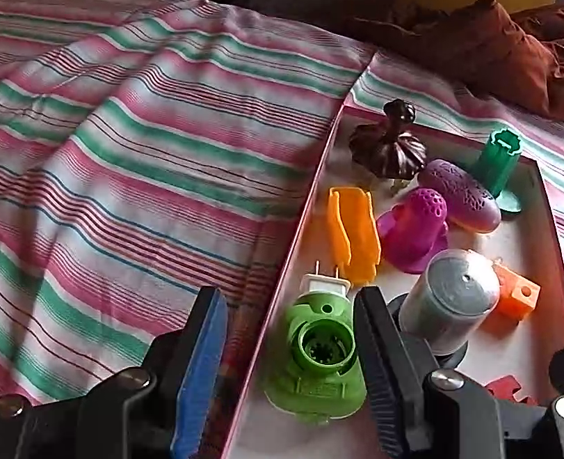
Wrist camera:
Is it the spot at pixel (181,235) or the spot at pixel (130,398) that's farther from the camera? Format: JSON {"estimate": "spot at pixel (181,235)"}
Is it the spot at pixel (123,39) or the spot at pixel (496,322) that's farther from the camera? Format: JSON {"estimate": "spot at pixel (123,39)"}
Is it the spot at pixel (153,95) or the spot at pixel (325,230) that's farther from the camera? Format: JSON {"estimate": "spot at pixel (153,95)"}
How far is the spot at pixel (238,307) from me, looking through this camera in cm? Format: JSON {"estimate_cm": 25.5}
